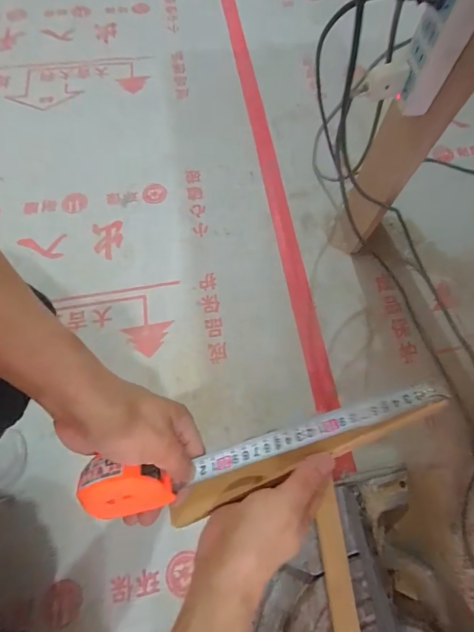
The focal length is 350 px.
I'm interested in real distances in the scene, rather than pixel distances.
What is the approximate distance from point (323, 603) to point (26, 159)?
1.117 m

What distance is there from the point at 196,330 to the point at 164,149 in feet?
1.683

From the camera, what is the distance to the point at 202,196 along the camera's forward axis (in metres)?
0.777

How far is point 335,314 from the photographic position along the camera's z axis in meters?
0.692

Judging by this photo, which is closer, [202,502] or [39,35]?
[202,502]

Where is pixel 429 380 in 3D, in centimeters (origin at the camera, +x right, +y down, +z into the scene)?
(34.3, 11.2, 61.3)

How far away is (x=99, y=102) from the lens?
34.38 inches

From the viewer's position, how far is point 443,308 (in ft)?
2.193

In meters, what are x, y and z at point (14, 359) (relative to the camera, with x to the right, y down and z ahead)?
(-0.157, 0.029, 0.271)

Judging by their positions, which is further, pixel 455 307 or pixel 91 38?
pixel 91 38

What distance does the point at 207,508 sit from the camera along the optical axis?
328 mm

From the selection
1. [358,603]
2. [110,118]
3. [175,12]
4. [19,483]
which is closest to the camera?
[358,603]

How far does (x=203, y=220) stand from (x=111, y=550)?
0.592 m

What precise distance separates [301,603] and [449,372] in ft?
1.389

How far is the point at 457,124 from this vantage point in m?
0.824

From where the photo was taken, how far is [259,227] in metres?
0.735

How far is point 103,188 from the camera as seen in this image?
0.981 meters

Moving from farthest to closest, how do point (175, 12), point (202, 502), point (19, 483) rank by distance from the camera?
point (175, 12)
point (19, 483)
point (202, 502)

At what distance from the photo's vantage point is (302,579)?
496 mm

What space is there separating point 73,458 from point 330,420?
456 millimetres

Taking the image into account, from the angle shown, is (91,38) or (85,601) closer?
(85,601)

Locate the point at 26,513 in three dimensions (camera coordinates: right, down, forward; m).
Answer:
(-0.313, 0.294, 0.589)

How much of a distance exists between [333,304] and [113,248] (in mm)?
460
